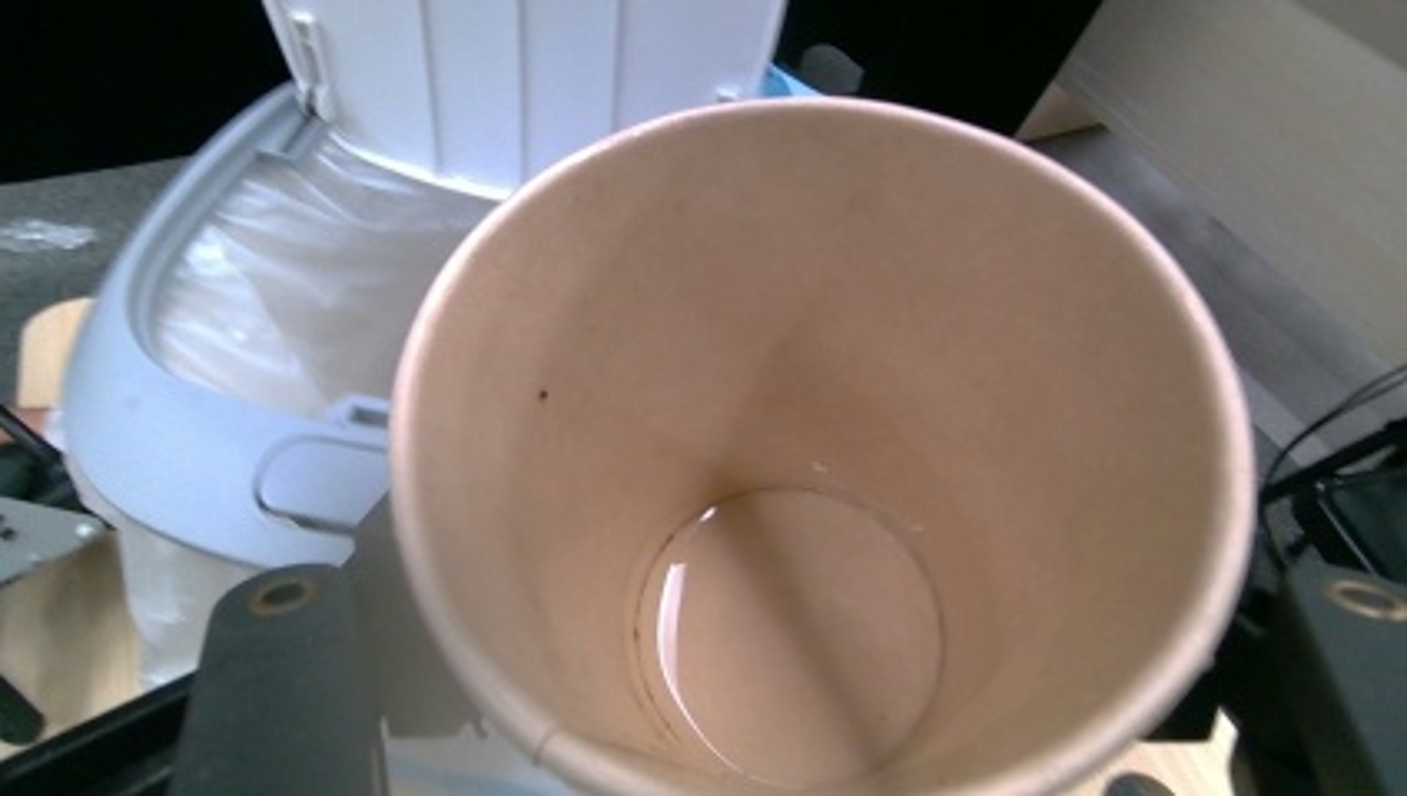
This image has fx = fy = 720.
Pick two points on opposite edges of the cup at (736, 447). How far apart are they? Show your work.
Physical span: about 8.0 cm
Opposite edges: (393, 447), (1249, 447)
Span in the image = 1249 - 393 = 856 px
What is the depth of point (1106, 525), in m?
0.085
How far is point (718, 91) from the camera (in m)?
0.241
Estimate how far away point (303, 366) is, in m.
0.281
